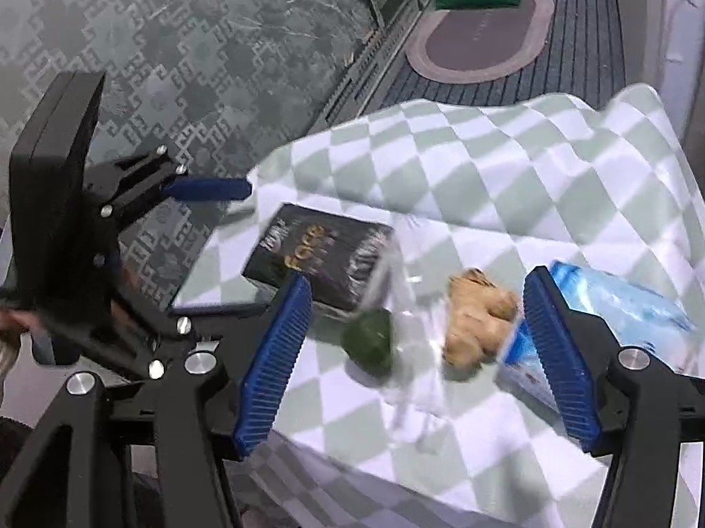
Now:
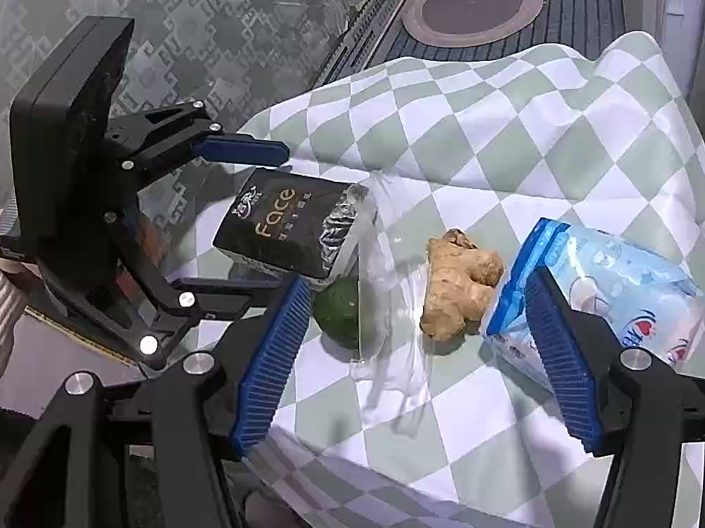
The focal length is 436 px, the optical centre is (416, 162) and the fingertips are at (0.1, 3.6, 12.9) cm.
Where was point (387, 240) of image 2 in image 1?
[409, 276]
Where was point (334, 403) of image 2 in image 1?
[361, 425]
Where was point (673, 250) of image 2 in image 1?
[669, 289]
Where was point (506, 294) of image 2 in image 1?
[522, 329]
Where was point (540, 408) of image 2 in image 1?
[550, 429]
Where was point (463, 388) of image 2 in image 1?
[481, 411]
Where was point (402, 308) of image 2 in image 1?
[425, 338]
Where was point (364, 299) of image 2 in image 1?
[392, 330]
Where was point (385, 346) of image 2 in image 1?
[409, 373]
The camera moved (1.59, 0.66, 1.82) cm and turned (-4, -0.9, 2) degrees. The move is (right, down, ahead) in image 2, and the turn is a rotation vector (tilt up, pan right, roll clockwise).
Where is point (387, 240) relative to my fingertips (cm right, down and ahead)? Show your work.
Match in image 1: (409, 276)
Lens distortion: small
With the camera's turn undone = (409, 276) rotated by (4, 0.9, -2) degrees = (419, 244)
Shift in x = 419 - 387 = 32 px
Pixels from centre = 419 - 416 = 3 px
Depth = (focal length × move right - pixels from centre × move ahead) / shift = (436 × 1.59 - 3 × 1.82) / 32 = (693.24 - 5.46) / 32 = 687.78 / 32 = 21.5 cm
Right of the camera = (x - centre x) × depth / focal length = (387 - 416) × 21.5 / 436 = -1.4 cm
Down from the camera = (y - centre y) × depth / focal length = (240 - 162) × 21.5 / 436 = 3.8 cm
Offset = (right, down, depth) - fingertips = (-1.4, 3.8, 21.5) - (0.1, 3.6, 12.9) = (-1.5, 0.2, 8.6) cm
Would closing now pinch that exact spot? no
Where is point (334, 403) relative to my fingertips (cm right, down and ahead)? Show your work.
Match in image 1: (361, 425)
Lens distortion: too large to triangulate
Depth ≈ 15.9 cm
Right of the camera ≈ -3.4 cm
Down from the camera ≈ 10.1 cm
Offset = (right, down, depth) - fingertips = (-3.4, 10.1, 15.9) - (0.1, 3.6, 12.9) = (-3.5, 6.5, 3.0) cm
Would closing now pinch that exact spot? no
